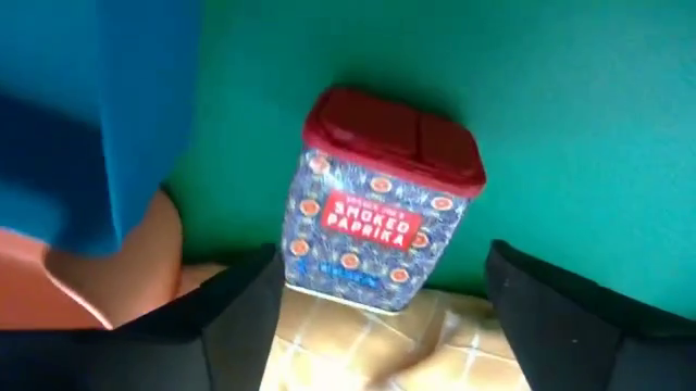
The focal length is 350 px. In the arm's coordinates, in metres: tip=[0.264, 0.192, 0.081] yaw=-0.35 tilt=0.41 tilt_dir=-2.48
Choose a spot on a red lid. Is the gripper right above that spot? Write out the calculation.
Red lid: at (375, 130)
Where the gripper would land: (391, 224)
Offset right in the picture ≈ -0.011 m
Offset up in the picture ≈ 0.026 m
Picture right, in the arm's axes = (cos(yaw), sin(yaw)) = (cos(-0.35), sin(-0.35)) = (0.939, -0.343)
Picture up, in the arm's axes = (-sin(yaw), cos(yaw)) = (0.343, 0.939)
Move = offset right · picture right + offset up · picture up = -0.011 · (0.939, -0.343) + 0.026 · (0.343, 0.939) = (-0.001, 0.028) m
Target = tip + move = (0.264, 0.192) + (-0.001, 0.028) = (0.263, 0.220) m
Length of the move = √((-0.001)² + 0.028²) = 0.028 m
Lined up (within 0.02 m)? 0.028 ≥ 0.02, so no
